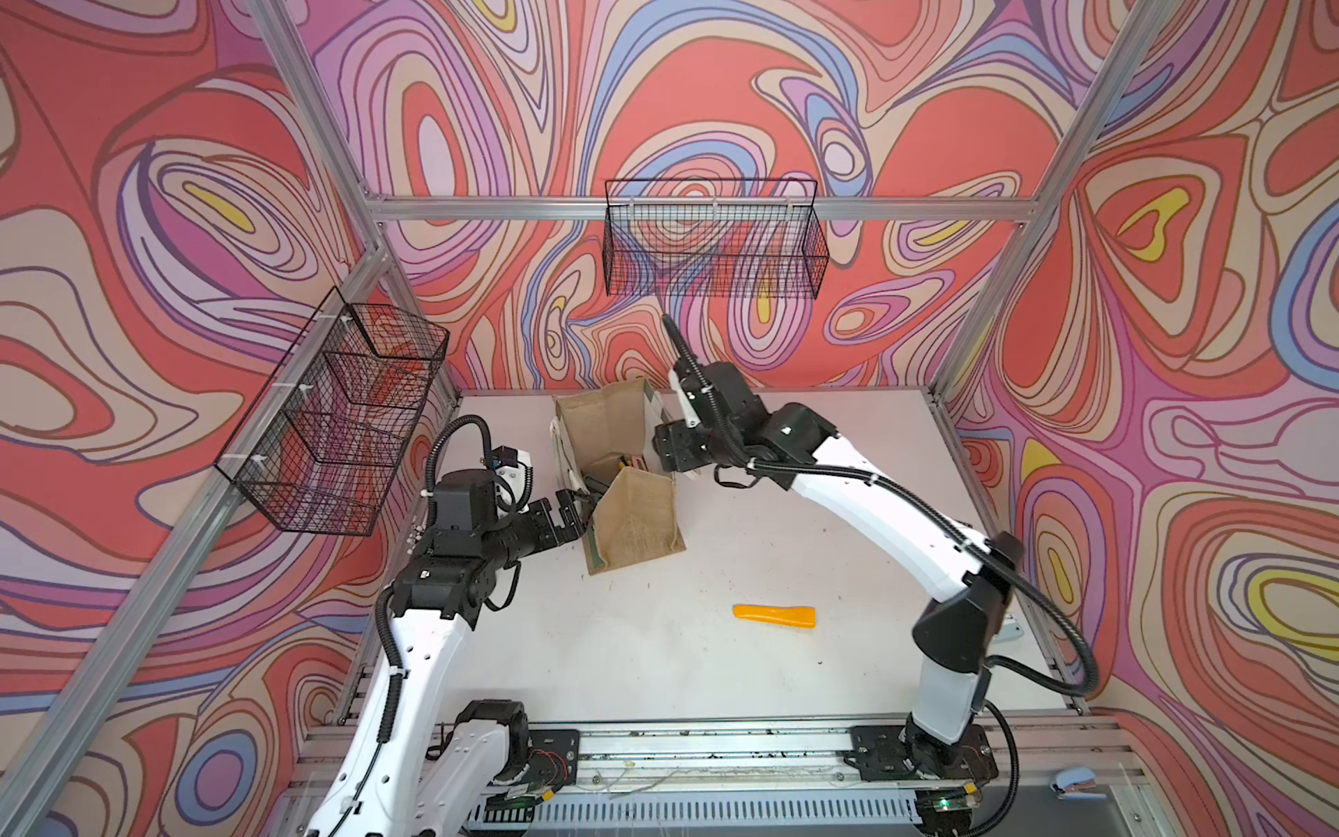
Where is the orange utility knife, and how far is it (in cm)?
(783, 616), 88.1 cm
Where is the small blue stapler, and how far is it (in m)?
(1081, 780), 0.720 m
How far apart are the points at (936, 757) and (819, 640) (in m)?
0.243
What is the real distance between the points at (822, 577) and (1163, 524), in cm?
48.0
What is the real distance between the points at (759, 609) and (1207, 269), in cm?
77.0
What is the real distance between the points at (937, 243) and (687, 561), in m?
0.774
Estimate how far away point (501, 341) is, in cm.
115.3
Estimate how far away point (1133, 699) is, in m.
0.747
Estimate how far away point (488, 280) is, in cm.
103.7
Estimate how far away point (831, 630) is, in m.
0.878
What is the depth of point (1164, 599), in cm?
69.4
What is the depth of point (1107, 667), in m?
0.790
